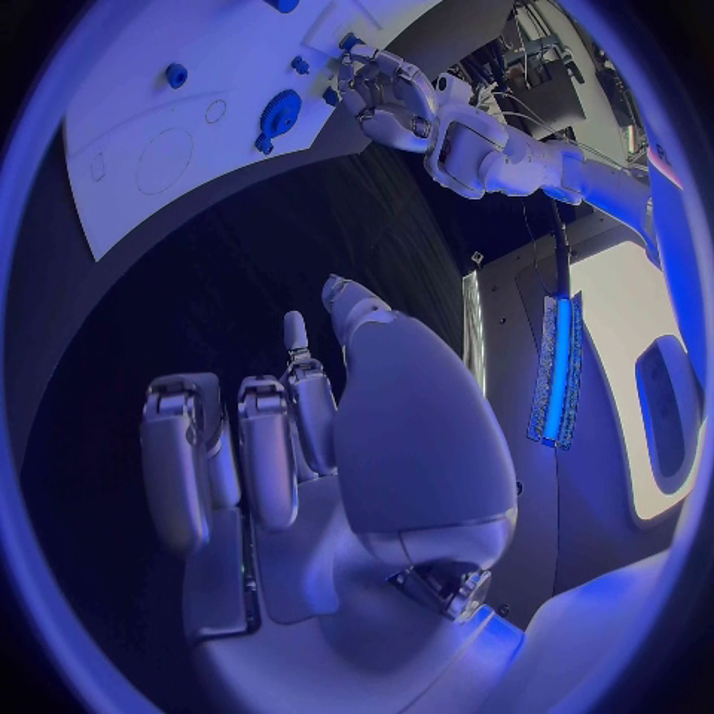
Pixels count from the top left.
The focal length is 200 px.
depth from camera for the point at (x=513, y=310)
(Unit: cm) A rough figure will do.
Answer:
The point at (x=513, y=310) has a depth from the camera of 165 cm.
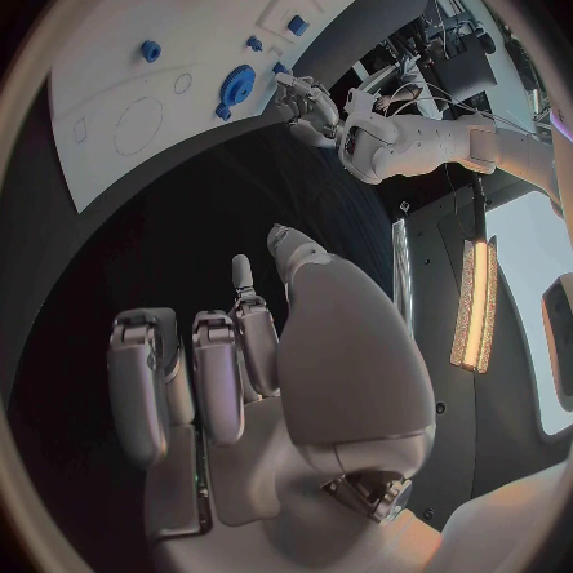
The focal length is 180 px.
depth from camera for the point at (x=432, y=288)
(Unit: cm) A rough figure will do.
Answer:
The point at (x=432, y=288) has a depth from the camera of 143 cm.
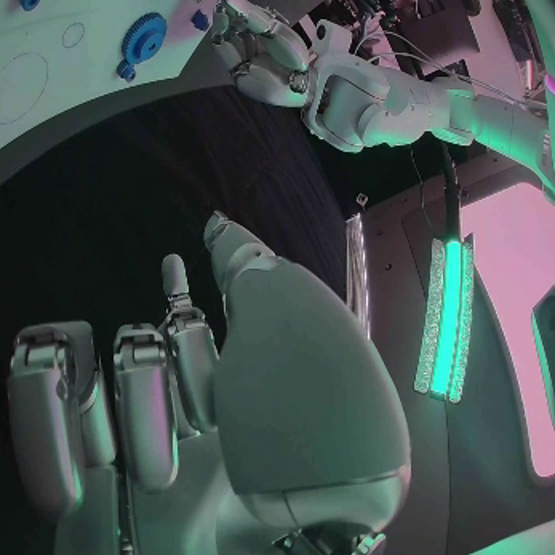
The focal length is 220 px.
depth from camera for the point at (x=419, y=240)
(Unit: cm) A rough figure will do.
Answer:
The point at (x=419, y=240) has a depth from the camera of 193 cm.
